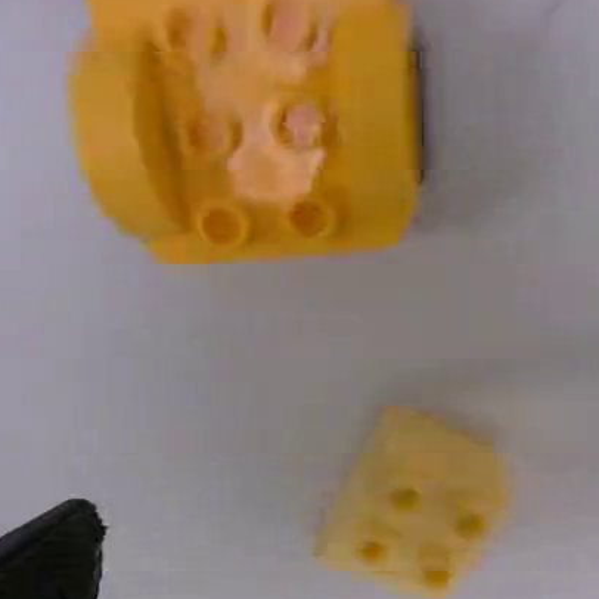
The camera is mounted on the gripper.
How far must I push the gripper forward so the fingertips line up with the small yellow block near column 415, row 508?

2.9 cm

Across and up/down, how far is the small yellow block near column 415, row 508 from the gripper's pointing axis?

right 0.8 cm, down 2.4 cm

